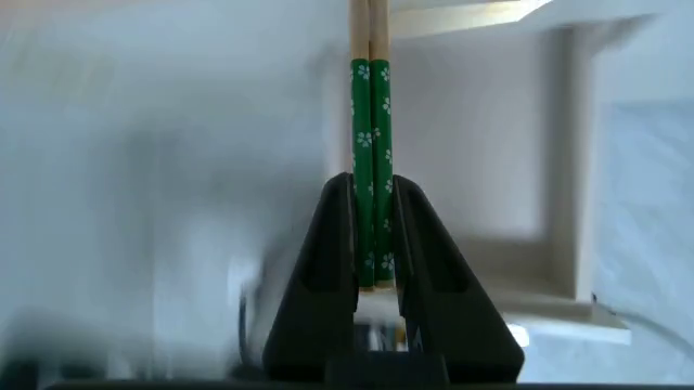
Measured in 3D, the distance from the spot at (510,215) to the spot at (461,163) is 12 centimeters.
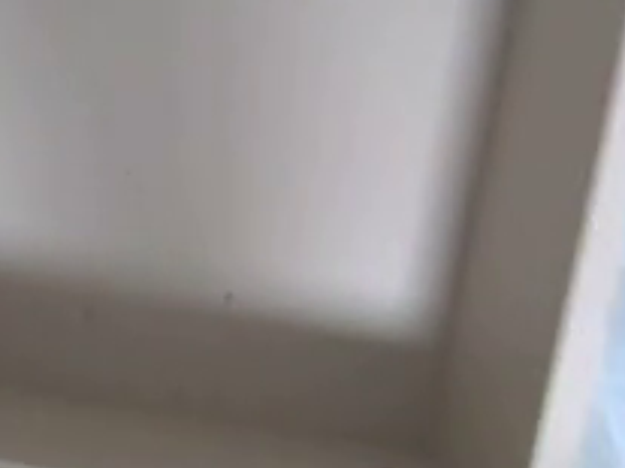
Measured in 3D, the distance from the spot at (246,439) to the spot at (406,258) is 13 centimeters.
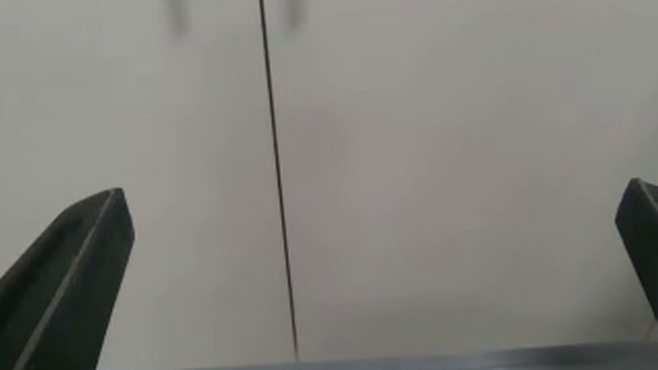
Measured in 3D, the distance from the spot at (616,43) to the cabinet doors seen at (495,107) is 10 centimeters.
